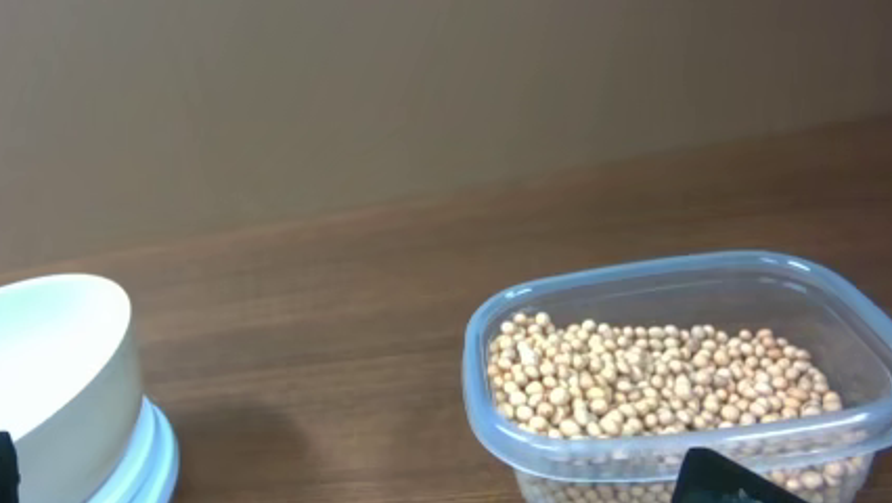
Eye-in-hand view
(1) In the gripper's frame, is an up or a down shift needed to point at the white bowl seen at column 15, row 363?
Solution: Move the gripper down.
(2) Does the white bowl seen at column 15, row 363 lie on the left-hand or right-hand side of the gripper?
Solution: Left.
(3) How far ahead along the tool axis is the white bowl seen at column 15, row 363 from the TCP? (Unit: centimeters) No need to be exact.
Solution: It's 25 cm.
